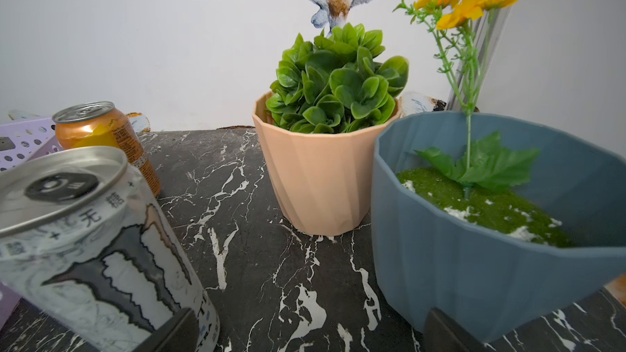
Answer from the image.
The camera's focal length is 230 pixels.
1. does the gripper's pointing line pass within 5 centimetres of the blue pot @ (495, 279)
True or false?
False.
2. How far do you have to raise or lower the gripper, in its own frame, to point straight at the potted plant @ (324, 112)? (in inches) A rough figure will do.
Move 2 inches up.
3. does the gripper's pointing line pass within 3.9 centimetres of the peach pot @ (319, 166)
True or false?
True.
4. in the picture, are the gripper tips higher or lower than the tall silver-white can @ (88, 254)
The gripper tips are lower in the picture.
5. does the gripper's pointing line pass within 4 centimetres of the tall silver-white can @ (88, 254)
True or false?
False.
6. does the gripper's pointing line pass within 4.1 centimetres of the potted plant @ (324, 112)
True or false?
False.
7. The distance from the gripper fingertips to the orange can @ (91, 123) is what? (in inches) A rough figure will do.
The orange can @ (91, 123) is 11 inches away.
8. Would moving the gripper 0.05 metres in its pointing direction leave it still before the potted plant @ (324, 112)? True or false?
True.
